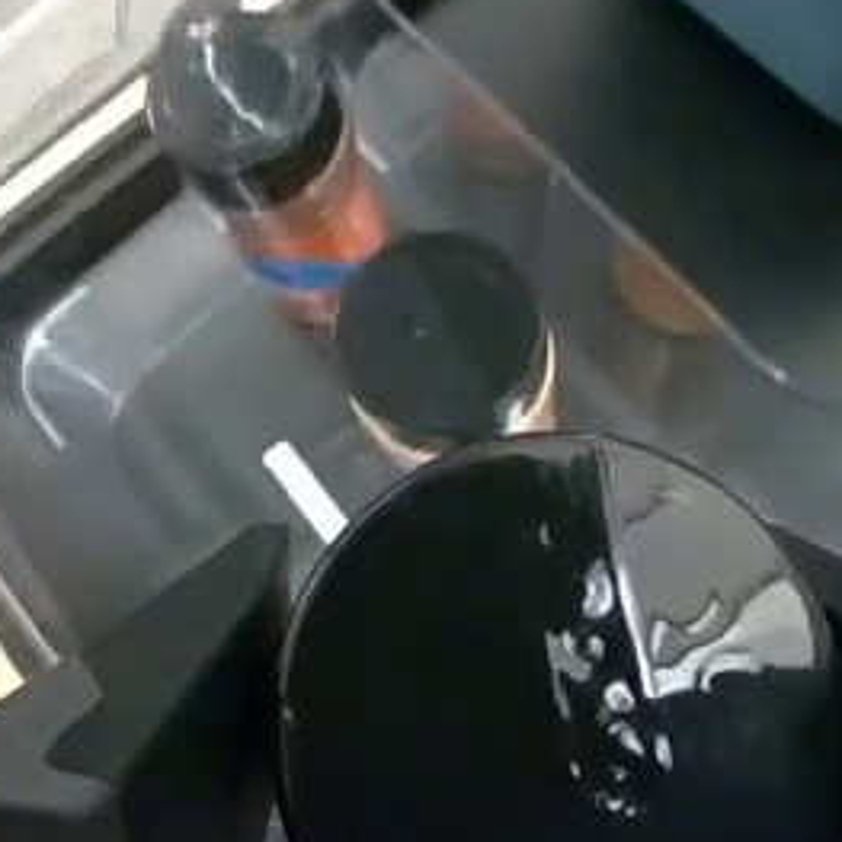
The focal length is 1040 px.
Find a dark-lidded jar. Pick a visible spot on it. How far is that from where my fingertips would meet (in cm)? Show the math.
Where the fingertips would meet: at (521, 569), depth ≈ 11.0 cm
Dark-lidded jar: at (248, 120), depth ≈ 24.0 cm
Ahead = object depth − fingertip depth = 24.0 − 11.0 = 13.0 cm
Right of the fingertips ≈ -5.1 cm
Down from the fingertips ≈ -8.1 cm
Total distance = √(ahead² + right² + down²) = √(13.0² + (-5.1)² + (-8.1)²) = 16.1 cm
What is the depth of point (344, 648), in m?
0.078
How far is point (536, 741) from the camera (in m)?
0.075
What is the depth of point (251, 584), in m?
0.089
